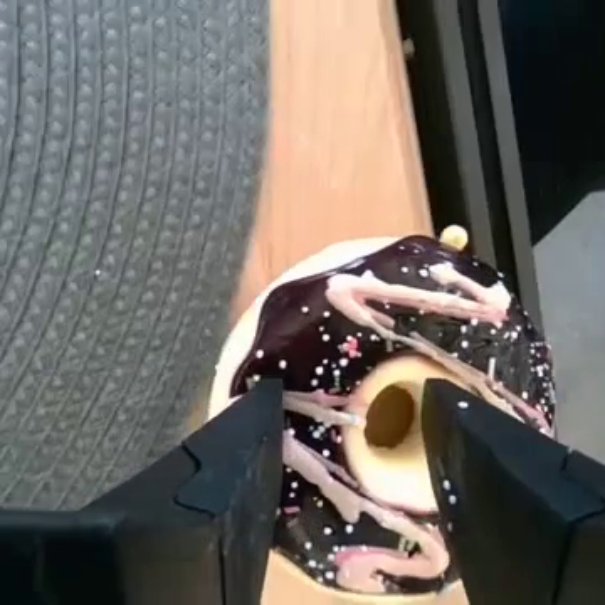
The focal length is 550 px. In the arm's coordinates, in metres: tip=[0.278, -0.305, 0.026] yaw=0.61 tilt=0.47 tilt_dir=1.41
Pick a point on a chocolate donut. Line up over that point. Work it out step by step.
Chocolate donut: pixel (419, 336)
Where the gripper would land: (337, 402)
Offset right in the picture ≈ 0.013 m
Offset up in the picture ≈ 0.013 m
Picture right, in the arm's axes = (cos(yaw), sin(yaw)) = (cos(0.61), sin(0.61)) = (0.820, 0.573)
Picture up, in the arm's axes = (-sin(yaw), cos(yaw)) = (-0.573, 0.820)
Move = offset right × picture right + offset up × picture up = 0.013 × (0.820, 0.573) + 0.013 × (-0.573, 0.820) = (0.003, 0.018) m
Goal = tip + move = (0.278, -0.305) + (0.003, 0.018) = (0.281, -0.287) m
Distance to move = √(0.003² + 0.018²) = 0.018 m
Lined up already (within 0.02 m)? 0.018 < 0.02, so yes
